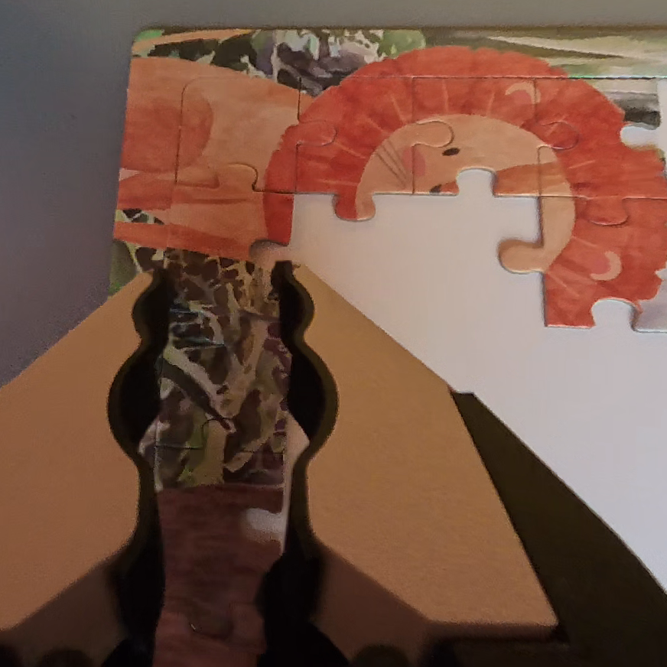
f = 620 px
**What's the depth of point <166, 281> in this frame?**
12.5 cm

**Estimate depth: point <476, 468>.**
8.7 cm

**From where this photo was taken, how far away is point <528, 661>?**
6.5 cm

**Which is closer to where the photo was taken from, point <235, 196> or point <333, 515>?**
point <333, 515>

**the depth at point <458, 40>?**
17.7 cm

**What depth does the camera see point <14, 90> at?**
16.2 cm

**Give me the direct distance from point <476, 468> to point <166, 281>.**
7.2 cm

